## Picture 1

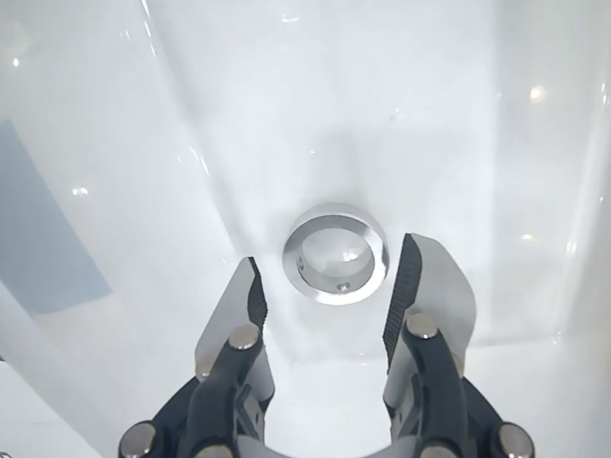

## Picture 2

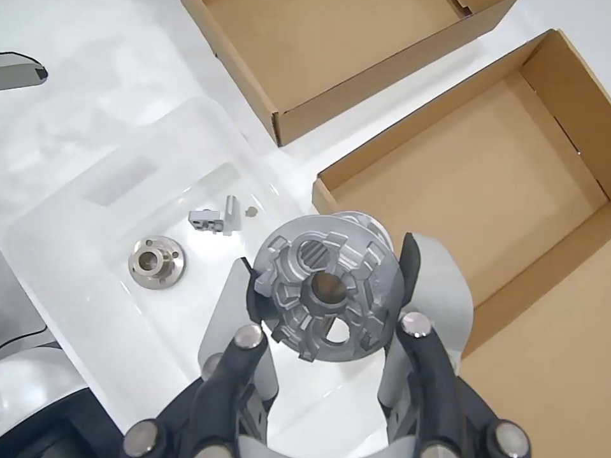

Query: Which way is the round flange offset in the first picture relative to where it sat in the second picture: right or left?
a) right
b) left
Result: a) right
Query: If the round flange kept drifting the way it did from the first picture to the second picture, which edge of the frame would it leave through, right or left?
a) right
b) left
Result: b) left
